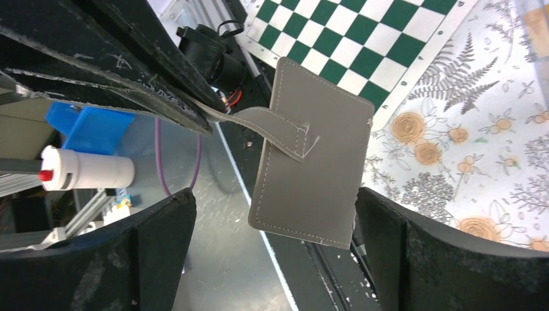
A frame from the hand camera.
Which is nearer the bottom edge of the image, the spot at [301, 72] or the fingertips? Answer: the fingertips
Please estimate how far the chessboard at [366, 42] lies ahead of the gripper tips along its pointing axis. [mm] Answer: 302 mm
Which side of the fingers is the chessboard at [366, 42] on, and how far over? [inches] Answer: right: 5.1 in
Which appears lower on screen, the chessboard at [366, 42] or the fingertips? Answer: the fingertips
